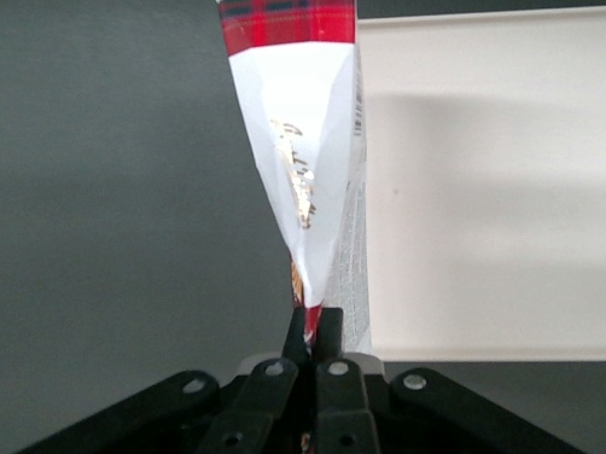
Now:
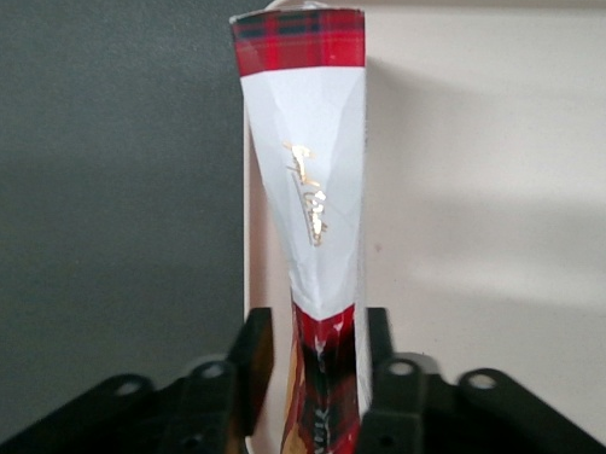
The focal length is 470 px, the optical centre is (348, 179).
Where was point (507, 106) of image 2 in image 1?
[476, 90]
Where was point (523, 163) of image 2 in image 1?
[489, 127]
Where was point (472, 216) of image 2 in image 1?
[457, 165]
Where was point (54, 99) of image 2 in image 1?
[175, 105]
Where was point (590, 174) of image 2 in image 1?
[535, 132]
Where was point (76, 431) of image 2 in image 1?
on the gripper
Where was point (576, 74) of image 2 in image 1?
[521, 65]
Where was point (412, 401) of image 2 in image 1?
on the gripper
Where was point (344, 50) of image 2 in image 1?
moved
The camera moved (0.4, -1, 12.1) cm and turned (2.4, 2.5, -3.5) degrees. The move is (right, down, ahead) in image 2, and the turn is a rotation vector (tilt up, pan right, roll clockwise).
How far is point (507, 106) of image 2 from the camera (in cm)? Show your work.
In image 1: (476, 90)
Lens distortion: small
With the camera's turn undone = (476, 90) rotated by (-2.4, -2.5, 3.5) degrees = (458, 118)
Parallax in x = 458 - 507 = -49 px
Pixels from centre = 458 - 348 = 110 px
Depth = (focal length × move right - pixels from centre × move ahead) / parallax = (470 × 0.4 - 110 × 12.1) / (-49) = (188 - 1331) / (-49) = -1143 / (-49) = 23.3 cm
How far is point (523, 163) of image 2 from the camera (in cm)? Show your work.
In image 1: (489, 127)
Lens distortion: small
With the camera's turn undone = (489, 127) rotated by (-2.4, -2.5, 3.5) degrees = (469, 155)
Parallax in x = 469 - 523 = -54 px
Pixels from centre = 469 - 348 = 121 px
Depth = (focal length × move right - pixels from centre × move ahead) / parallax = (470 × 0.4 - 121 × 12.1) / (-54) = (188 - 1464.1) / (-54) = -1276.1 / (-54) = 23.6 cm
